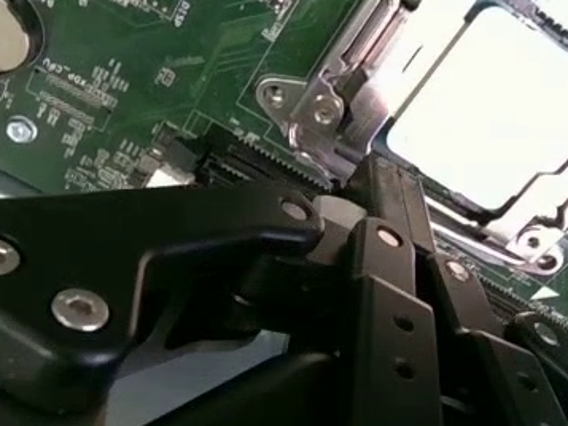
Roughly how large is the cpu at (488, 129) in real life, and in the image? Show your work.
Real size ≈ 4.3 cm
Opposite edges: (448, 186), (553, 40)
Size in pixels = √((553 − 448)² + (186 − 40)²) = 180 px
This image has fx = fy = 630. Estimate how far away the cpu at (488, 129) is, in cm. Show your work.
Depth = focal length × real size / size in pixels = 630 × 4.3 / 180 = 15.1 cm
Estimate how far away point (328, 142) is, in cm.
16.4
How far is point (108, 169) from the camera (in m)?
0.18
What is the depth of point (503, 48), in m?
0.15
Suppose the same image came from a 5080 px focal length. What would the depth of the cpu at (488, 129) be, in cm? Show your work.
Depth = focal length × real size / size in pixels = 5080 × 4.3 / 180 = 121.4 cm
